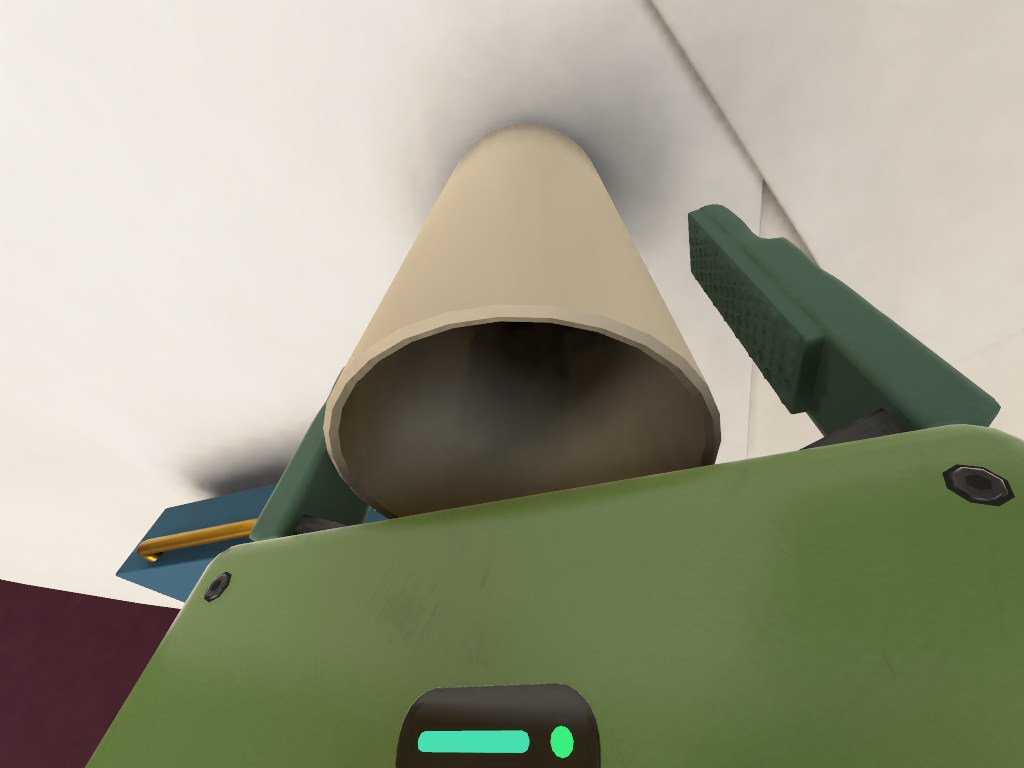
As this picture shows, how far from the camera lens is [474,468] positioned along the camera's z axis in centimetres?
11.0

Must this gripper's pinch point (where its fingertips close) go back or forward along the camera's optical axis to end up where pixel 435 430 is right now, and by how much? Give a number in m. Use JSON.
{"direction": "back", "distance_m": 0.032}

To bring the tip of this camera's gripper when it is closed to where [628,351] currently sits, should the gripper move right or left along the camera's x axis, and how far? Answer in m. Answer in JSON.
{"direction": "right", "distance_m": 0.025}

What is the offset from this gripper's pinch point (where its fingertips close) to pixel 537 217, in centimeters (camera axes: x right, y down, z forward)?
(-0.5, 0.3, -6.9)

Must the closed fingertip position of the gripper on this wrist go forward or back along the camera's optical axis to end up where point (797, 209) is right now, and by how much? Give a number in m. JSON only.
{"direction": "forward", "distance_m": 0.027}

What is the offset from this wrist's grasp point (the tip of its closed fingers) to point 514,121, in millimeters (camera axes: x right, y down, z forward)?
(-9, -70, 10)

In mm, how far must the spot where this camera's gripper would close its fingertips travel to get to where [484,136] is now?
69

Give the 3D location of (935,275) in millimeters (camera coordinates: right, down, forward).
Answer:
(208, -53, 187)

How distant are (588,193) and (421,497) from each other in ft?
0.286

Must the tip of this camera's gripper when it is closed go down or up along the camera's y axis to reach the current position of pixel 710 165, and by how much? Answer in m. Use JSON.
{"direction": "up", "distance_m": 0.057}

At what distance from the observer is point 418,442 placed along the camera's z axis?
0.102 metres

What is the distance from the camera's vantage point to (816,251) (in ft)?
0.592

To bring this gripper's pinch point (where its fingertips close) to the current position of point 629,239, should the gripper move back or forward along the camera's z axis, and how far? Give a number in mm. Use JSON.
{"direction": "back", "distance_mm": 49}

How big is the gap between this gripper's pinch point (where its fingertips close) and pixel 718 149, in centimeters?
9.8

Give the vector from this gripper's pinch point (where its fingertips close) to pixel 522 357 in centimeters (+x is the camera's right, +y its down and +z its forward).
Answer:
(-0.6, 2.4, 1.1)

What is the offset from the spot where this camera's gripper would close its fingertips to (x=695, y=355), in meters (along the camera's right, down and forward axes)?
(0.099, 0.018, 0.086)

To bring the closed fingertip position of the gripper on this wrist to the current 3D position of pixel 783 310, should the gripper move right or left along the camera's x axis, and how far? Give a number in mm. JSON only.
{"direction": "right", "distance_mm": 45}

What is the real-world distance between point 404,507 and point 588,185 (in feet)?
0.314

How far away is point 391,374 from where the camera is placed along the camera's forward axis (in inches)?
3.86

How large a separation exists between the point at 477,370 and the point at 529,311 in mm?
93
